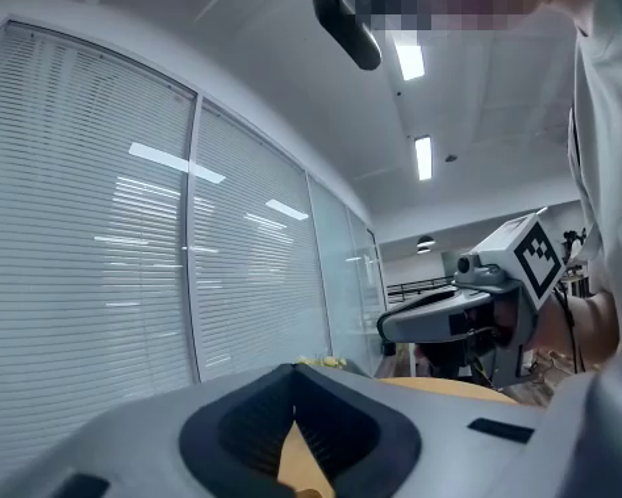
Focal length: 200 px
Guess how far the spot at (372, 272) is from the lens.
About 10.9 ft.
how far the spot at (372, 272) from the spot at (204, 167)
About 9.9 ft.
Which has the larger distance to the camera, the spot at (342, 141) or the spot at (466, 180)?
The spot at (466, 180).
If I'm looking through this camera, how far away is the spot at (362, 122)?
About 8.5 ft.
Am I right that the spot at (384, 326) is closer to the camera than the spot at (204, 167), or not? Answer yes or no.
Yes.
